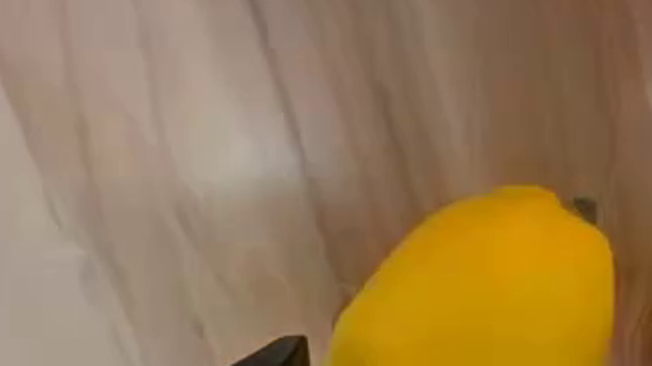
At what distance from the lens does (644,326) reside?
137 mm

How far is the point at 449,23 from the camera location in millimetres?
137

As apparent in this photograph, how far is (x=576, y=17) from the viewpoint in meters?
0.13

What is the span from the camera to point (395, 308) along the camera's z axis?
0.12 metres

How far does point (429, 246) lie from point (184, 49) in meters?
0.07

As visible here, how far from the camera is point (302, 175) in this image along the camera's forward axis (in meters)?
0.14

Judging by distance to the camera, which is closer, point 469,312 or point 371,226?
point 469,312

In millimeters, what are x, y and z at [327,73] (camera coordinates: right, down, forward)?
(1, -23, 141)

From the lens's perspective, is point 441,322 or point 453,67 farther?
point 453,67

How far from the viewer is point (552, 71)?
13.5 centimetres

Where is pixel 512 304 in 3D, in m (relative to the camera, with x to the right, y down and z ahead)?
(0.032, 0.021, 0.108)

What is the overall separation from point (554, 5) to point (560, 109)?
0.84 inches

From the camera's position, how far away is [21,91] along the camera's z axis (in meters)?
0.15

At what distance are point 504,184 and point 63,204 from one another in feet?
0.31

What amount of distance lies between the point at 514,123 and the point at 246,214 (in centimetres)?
6.1

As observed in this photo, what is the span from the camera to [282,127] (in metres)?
0.14

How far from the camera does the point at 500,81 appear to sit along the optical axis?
0.449ft

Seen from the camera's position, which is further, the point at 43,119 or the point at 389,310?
the point at 43,119

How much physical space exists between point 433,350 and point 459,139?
49mm

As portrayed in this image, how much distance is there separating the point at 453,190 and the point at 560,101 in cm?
3.0

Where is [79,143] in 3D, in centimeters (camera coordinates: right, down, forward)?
(-5.1, -0.8, 14.9)
